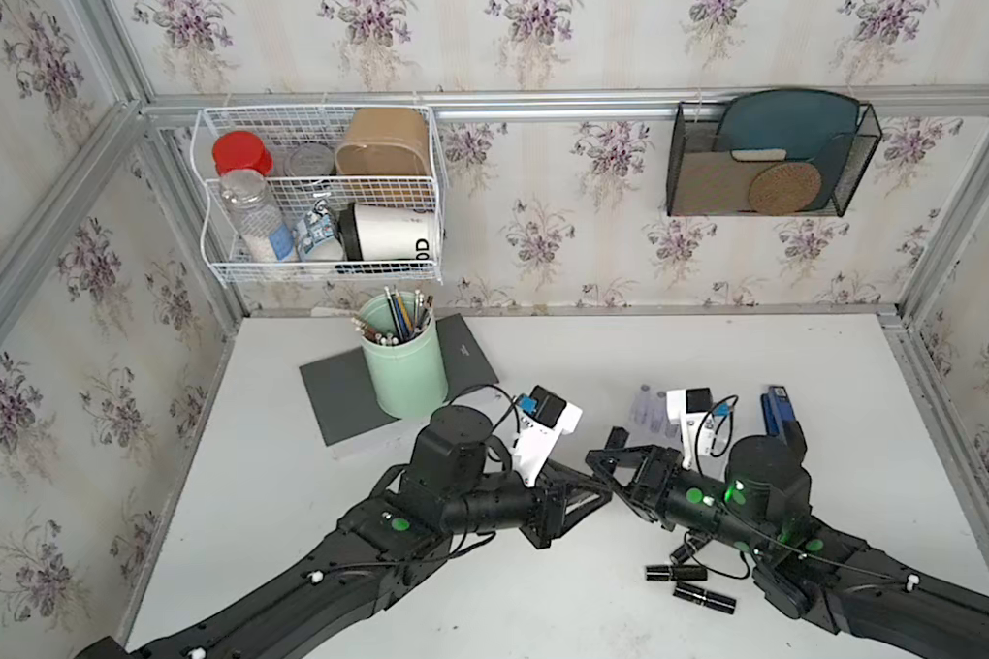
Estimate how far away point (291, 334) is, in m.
1.219
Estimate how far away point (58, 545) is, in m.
0.824
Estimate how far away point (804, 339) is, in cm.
123.4
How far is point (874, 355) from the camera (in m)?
1.195
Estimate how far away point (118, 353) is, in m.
0.945
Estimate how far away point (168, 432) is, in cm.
106.5
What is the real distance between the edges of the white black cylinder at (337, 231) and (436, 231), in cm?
12.8
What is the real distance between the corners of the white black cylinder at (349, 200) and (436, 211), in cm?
11.6
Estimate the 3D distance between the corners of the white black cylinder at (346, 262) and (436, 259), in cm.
11.9
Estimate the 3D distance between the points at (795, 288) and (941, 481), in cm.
40.7
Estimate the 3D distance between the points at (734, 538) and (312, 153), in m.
0.725
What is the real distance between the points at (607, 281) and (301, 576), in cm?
82.5
